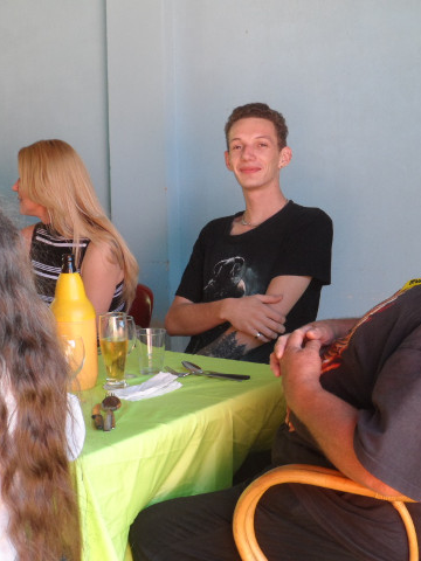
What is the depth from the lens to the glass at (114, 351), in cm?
249.2
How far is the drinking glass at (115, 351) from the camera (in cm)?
249.2
